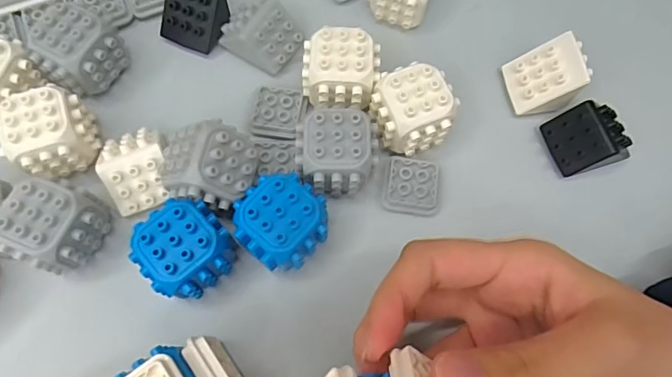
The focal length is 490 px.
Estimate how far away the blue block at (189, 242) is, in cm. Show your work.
Edges: (152, 211), (212, 286)
Real size ≈ 4.2 cm
Apparent size = √((212 - 152)² + (286 - 211)²) = 96 px
Depth = focal length × real size / apparent size = 490 × 4.2 / 96 = 21.4 cm
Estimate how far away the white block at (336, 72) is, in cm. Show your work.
Edges: (340, 27), (340, 104)
Real size ≈ 3.9 cm
Apparent size = 104 - 27 = 77 px
Depth = focal length × real size / apparent size = 490 × 3.9 / 77 = 24.8 cm
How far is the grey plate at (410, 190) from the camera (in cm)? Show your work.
Edges: (410, 158), (410, 214)
Real size ≈ 2.7 cm
Apparent size = 214 - 158 = 56 px
Depth = focal length × real size / apparent size = 490 × 2.7 / 56 = 23.6 cm
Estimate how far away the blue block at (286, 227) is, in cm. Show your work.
Edges: (283, 174), (283, 270)
Real size ≈ 4.3 cm
Apparent size = 270 - 174 = 96 px
Depth = focal length × real size / apparent size = 490 × 4.3 / 96 = 21.9 cm
